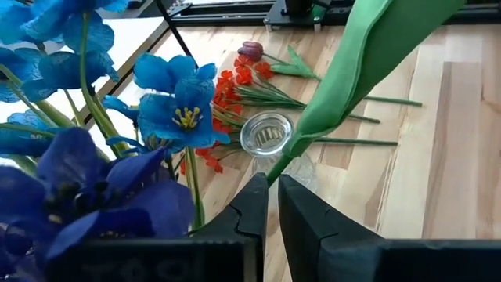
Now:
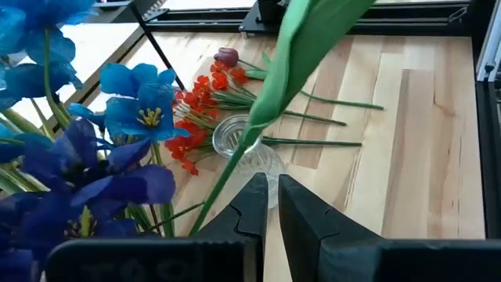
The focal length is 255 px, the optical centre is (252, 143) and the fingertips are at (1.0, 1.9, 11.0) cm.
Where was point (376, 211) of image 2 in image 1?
[415, 215]
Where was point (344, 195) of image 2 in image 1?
[379, 197]
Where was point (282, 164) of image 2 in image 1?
[311, 163]
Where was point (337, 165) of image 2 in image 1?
[369, 165]
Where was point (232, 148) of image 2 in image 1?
[261, 146]
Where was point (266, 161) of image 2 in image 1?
[296, 161]
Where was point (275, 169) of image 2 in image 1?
[304, 170]
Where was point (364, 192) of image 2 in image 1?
[400, 194]
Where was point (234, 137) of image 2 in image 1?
[262, 135]
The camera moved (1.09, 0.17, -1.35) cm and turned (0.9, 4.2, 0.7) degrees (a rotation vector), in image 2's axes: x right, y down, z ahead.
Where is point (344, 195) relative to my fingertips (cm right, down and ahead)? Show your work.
Match in image 1: (379, 197)
Lens distortion: small
Corrected for the turn = (379, 197) rotated by (-0.9, -4.2, -0.7) degrees = (357, 198)
Shift in x = 357 - 344 = 13 px
Pixels from centre = 357 - 252 = 105 px
Depth = (focal length · move right - pixels from centre · move ahead) / shift = (255 · 1.09 - 105 · (-1.35)) / 13 = (277.95 - (-141.75)) / 13 = 419.7 / 13 = 32.3 cm
Right of the camera ≈ 11.8 cm
Down from the camera ≈ 6.7 cm
Offset = (right, down, depth) - fingertips = (11.8, 6.7, 32.3) - (1.0, 1.9, 11.0) = (10.8, 4.8, 21.3) cm
If I closed now, would that point be between the fingertips? no
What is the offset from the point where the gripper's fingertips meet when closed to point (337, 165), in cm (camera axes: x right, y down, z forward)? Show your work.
Match in image 1: (369, 165)
Lens distortion: small, but the point shifts too little to triangulate reliably
Depth by eye ≈ 34.3 cm
Right of the camera ≈ 11.5 cm
Down from the camera ≈ 3.1 cm
Offset = (right, down, depth) - fingertips = (11.5, 3.1, 34.3) - (1.0, 1.9, 11.0) = (10.5, 1.2, 23.3) cm
If I closed now, would that point be between the fingertips? no
